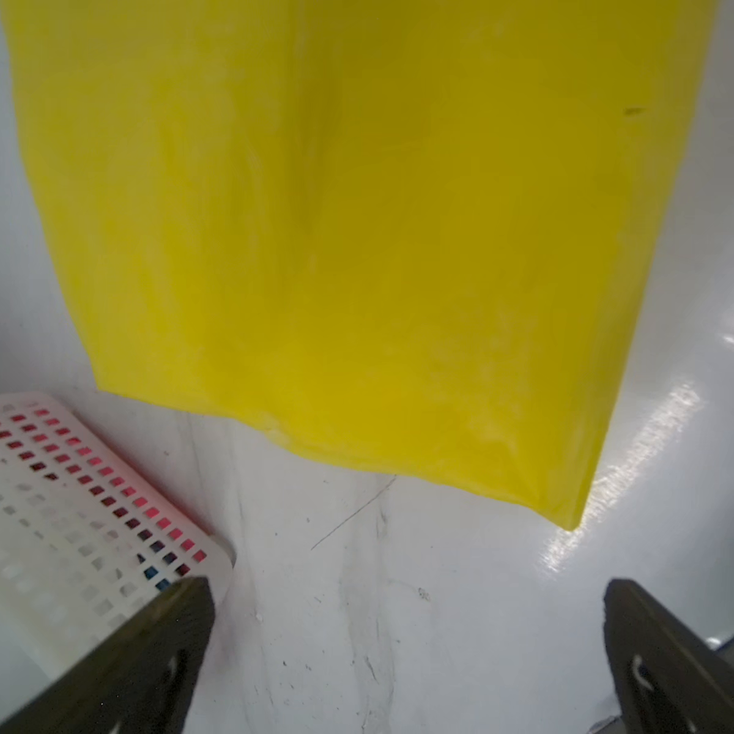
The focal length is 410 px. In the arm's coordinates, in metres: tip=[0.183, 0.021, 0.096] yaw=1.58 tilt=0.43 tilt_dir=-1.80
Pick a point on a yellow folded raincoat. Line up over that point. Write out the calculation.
Yellow folded raincoat: pixel (342, 222)
Where the gripper would land: (492, 431)
Error right in the image ≈ -0.061 m
Error up in the image ≈ 0.074 m
Image right, in the arm's axes = (cos(yaw), sin(yaw)) = (cos(1.58), sin(1.58)) = (-0.009, 1.000)
Image up, in the arm's axes = (-sin(yaw), cos(yaw)) = (-1.000, -0.009)
Move = error right × image right + error up × image up = -0.061 × (-0.009, 1.000) + 0.074 × (-1.000, -0.009) = (-0.073, -0.062) m
Target = tip + move = (0.183, 0.021) + (-0.073, -0.062) = (0.110, -0.041) m
Length of the move = √((-0.073)² + (-0.062)²) = 0.096 m
Lined up already (within 0.02 m)? 0.096 ≥ 0.02, so no
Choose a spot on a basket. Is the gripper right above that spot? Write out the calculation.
Basket: pixel (24, 508)
Where the gripper would land: (492, 431)
Error right in the image ≈ -0.238 m
Error up in the image ≈ -0.067 m
Image right, in the arm's axes = (cos(yaw), sin(yaw)) = (cos(1.58), sin(1.58)) = (-0.009, 1.000)
Image up, in the arm's axes = (-sin(yaw), cos(yaw)) = (-1.000, -0.009)
Move = error right × image right + error up × image up = -0.238 × (-0.009, 1.000) + (-0.067) × (-1.000, -0.009) = (0.069, -0.237) m
Target = tip + move = (0.183, 0.021) + (0.069, -0.237) = (0.252, -0.216) m
Length of the move = √(0.069² + (-0.237)²) = 0.247 m
Lined up (within 0.02 m)? 0.247 ≥ 0.02, so no
